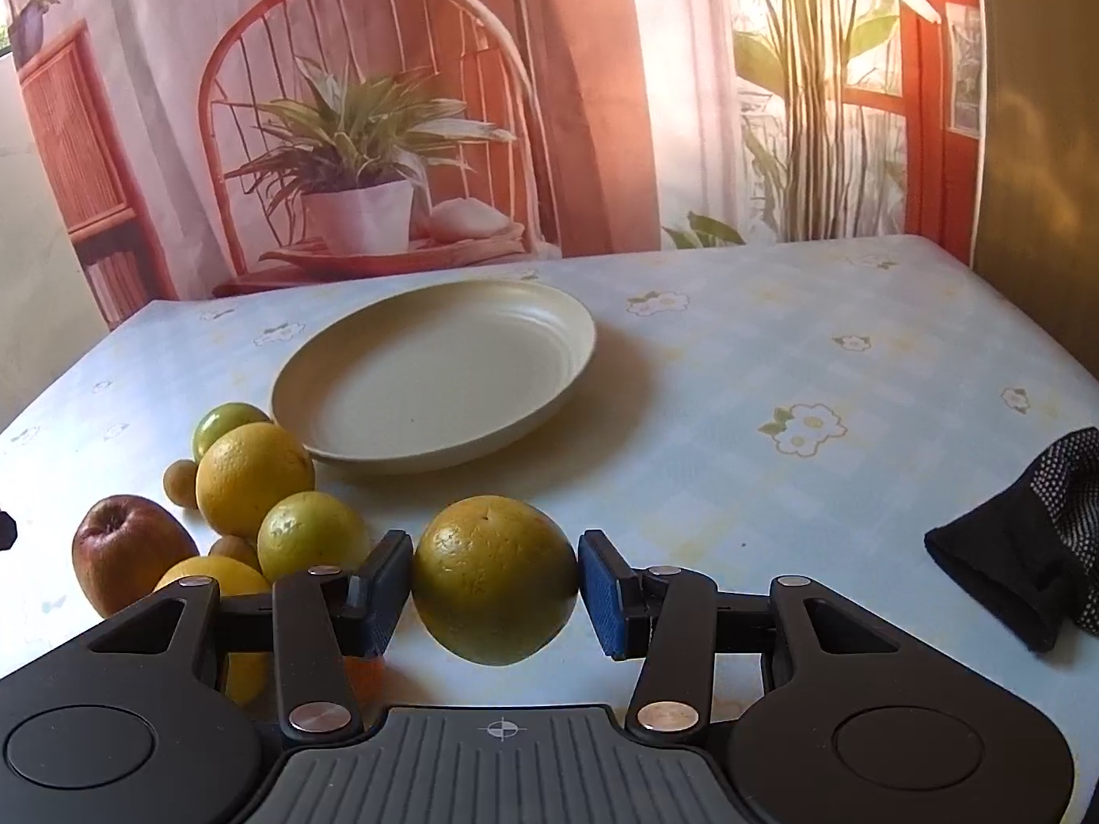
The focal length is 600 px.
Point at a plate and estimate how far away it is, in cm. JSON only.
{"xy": [436, 375], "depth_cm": 36.0}
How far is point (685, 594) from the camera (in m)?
0.087
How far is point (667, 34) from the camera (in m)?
0.469
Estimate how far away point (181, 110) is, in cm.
58.2
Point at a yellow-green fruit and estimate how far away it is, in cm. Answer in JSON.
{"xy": [493, 568], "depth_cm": 12.6}
